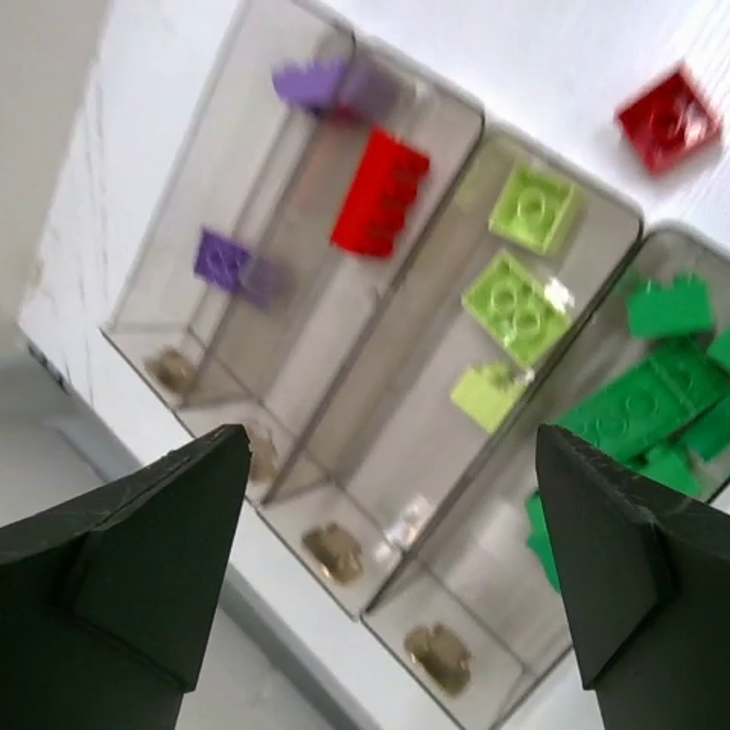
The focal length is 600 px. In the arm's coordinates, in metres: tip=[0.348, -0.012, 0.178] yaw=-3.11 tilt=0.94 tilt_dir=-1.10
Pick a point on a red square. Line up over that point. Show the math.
Red square: pixel (668, 122)
Spot straight below the gripper: (572, 385)
Gap right in the image ~ 0.046 m
Gap up in the image ~ 0.113 m
Image right, in the arm's axes = (cos(yaw), sin(yaw)) = (cos(-3.11), sin(-3.11)) = (-1.000, -0.032)
Image up, in the arm's axes = (-sin(yaw), cos(yaw)) = (0.032, -1.000)
Move = gap right * image right + gap up * image up = 0.046 * (-1.000, -0.032) + 0.113 * (0.032, -1.000) = (-0.042, -0.114) m
Goal = tip + move = (0.348, -0.012) + (-0.042, -0.114) = (0.306, -0.126) m
Distance to move = sqrt((-0.042)**2 + (-0.114)**2) = 0.121 m
Lined up already (within 0.02 m)? 0.121 >= 0.02, so no
